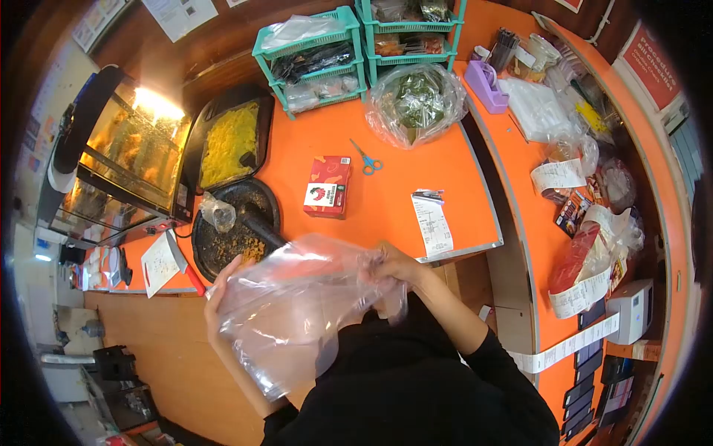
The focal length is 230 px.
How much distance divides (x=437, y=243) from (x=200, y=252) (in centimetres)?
74.5

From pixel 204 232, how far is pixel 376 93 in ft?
2.366

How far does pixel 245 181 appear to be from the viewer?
2.151 ft

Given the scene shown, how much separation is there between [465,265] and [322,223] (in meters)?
1.117

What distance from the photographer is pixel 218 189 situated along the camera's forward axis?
2.169ft

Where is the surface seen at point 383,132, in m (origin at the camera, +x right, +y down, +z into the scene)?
(0.069, -0.299, 0.648)

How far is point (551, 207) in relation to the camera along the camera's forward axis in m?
0.496

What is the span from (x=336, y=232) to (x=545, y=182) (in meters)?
0.631

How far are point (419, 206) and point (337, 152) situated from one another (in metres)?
0.310

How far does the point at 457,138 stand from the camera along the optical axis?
0.669m

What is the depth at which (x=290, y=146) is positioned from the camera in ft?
2.487

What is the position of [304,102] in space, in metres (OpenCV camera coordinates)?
(-0.189, -0.427, 0.661)

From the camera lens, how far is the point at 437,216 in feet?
2.032

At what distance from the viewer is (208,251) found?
24.58 inches

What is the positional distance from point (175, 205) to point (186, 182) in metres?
0.100

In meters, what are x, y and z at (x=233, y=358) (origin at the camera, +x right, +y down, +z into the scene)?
(-0.226, 0.226, 0.313)

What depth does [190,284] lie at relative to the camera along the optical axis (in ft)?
2.045

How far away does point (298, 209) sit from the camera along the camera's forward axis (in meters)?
0.678
